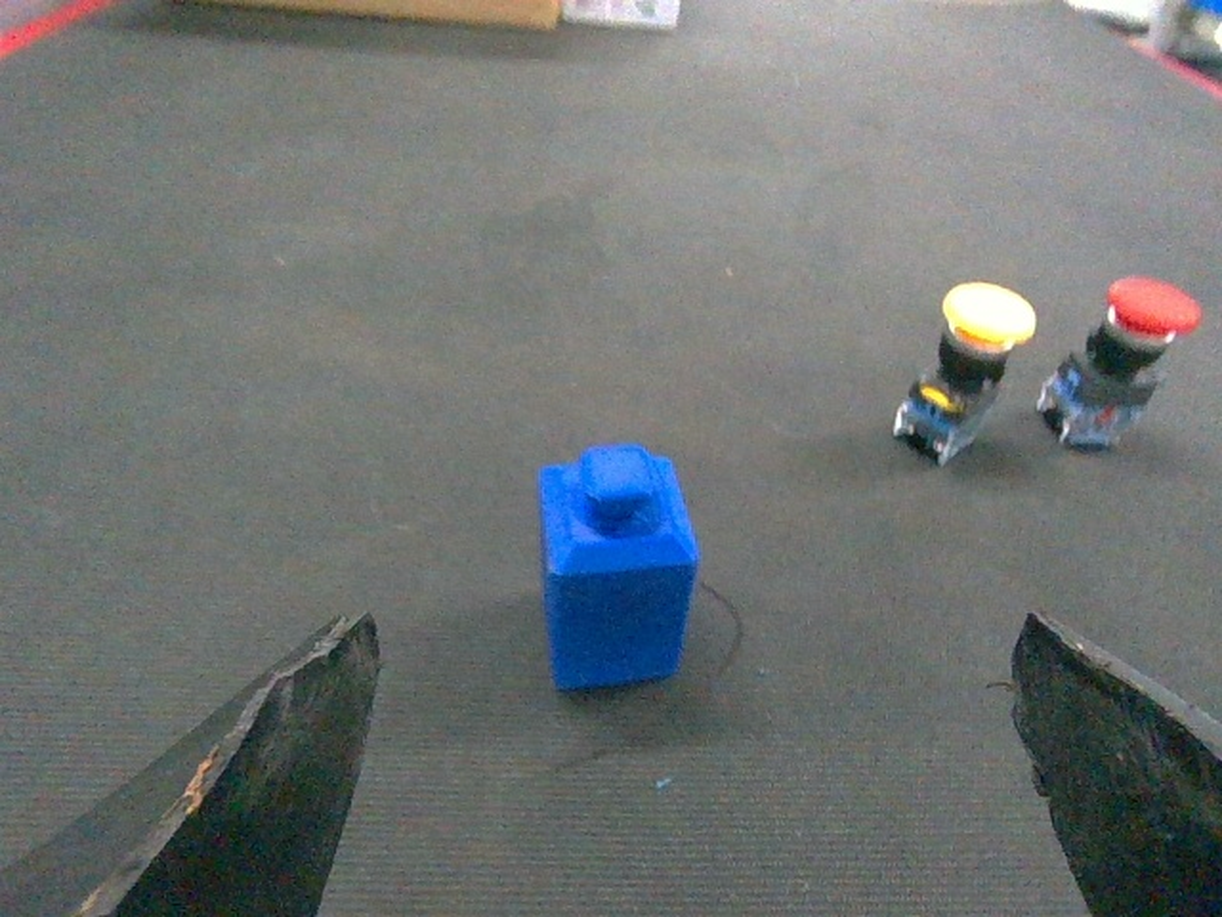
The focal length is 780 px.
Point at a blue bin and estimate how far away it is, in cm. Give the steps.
Position in the image: (621, 553)
Opposite edges: (542, 570), (697, 561)
Span in the image = sqrt((697 - 542)^2 + (570 - 561)^2) = 155 px
Physical span ≈ 4.7 cm
Depth = focal length * physical span / span in the image = 780 * 4.7 / 155 = 23.7 cm
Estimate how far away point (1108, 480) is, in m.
0.38
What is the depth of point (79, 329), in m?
0.42
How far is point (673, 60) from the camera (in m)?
0.84
